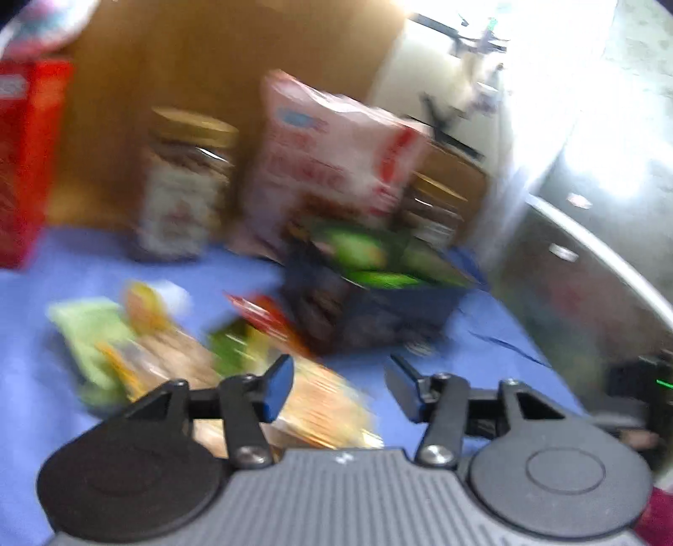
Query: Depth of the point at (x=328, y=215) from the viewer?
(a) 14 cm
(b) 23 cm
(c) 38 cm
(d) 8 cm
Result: (c) 38 cm
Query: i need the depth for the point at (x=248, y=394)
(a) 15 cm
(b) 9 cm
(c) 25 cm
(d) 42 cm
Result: (b) 9 cm
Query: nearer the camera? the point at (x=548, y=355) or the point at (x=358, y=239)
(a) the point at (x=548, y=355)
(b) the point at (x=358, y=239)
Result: (b) the point at (x=358, y=239)
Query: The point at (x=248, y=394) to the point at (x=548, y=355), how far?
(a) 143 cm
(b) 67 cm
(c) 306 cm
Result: (b) 67 cm
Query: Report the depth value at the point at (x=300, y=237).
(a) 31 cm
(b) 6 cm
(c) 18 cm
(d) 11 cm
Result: (a) 31 cm
